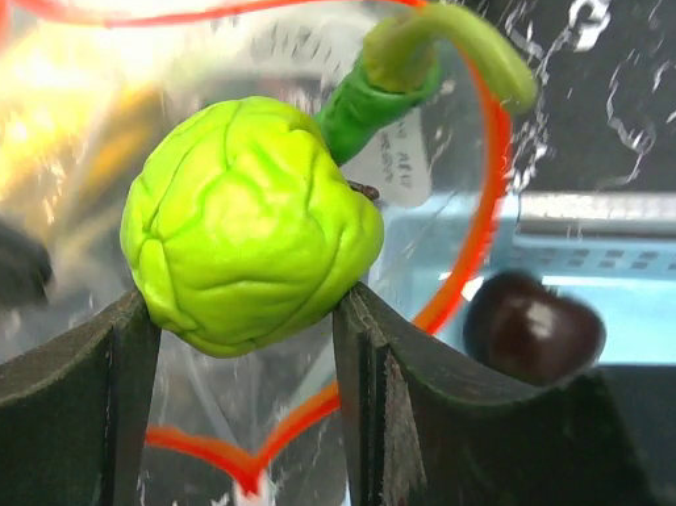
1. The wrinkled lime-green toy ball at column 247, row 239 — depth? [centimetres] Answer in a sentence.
Along the camera's viewing axis, the wrinkled lime-green toy ball at column 247, row 239 is 11cm out.
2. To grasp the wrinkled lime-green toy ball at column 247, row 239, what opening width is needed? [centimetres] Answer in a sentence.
A gripper closing on the wrinkled lime-green toy ball at column 247, row 239 needs an opening of about 6cm.
